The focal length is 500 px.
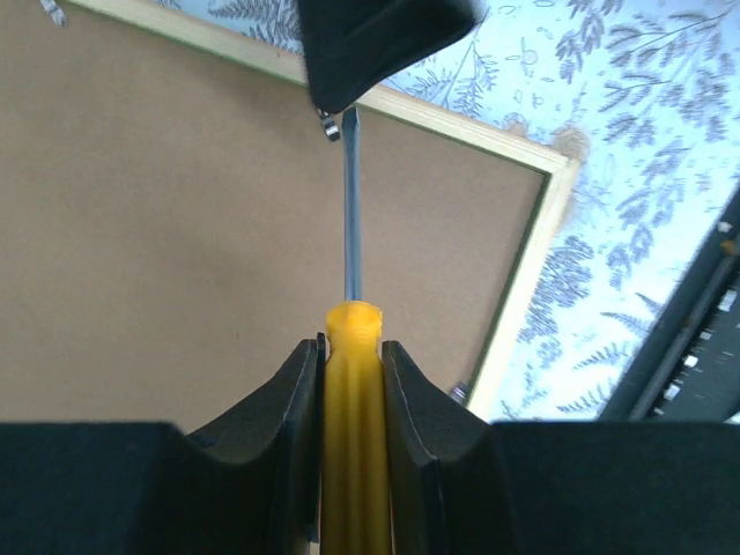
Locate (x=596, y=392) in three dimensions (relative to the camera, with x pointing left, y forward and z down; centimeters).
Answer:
(-15.8, 34.8, 8.1)

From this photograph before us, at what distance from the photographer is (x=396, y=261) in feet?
1.052

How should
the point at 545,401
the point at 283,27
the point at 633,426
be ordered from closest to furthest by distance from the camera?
the point at 633,426 → the point at 283,27 → the point at 545,401

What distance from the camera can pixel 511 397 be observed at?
345mm

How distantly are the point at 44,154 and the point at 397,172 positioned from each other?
22.0cm

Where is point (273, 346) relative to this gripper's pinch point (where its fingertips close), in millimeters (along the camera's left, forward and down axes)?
(58, 172, 24)

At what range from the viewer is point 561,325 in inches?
13.49

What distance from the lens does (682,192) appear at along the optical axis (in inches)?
13.35

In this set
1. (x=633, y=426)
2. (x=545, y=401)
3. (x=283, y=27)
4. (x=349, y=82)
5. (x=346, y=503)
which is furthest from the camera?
(x=545, y=401)

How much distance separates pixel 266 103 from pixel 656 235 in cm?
27.3

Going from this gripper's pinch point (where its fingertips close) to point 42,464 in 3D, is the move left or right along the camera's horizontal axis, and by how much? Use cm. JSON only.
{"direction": "left", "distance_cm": 1.7}

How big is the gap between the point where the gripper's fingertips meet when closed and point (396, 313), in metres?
0.176

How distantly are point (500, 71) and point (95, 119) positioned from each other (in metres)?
0.258

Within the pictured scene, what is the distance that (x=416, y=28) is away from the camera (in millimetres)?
174

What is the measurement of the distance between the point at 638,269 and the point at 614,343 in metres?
0.053

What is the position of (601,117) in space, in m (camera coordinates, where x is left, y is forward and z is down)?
(-0.154, 0.332, -0.106)

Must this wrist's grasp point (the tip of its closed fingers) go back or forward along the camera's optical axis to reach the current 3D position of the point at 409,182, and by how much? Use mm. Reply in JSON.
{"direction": "forward", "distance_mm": 168}

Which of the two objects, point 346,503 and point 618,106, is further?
point 618,106

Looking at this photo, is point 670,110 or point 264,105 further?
point 670,110

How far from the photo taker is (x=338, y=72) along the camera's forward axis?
0.629 feet

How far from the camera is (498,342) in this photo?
0.322m

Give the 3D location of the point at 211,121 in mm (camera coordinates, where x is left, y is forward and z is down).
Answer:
(99, 307, -96)

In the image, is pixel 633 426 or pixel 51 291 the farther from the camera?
pixel 51 291

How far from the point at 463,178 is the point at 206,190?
0.532ft

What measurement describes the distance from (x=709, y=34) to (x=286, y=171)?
0.962 ft

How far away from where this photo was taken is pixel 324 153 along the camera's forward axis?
31.2 centimetres

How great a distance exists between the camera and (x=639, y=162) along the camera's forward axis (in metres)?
0.336
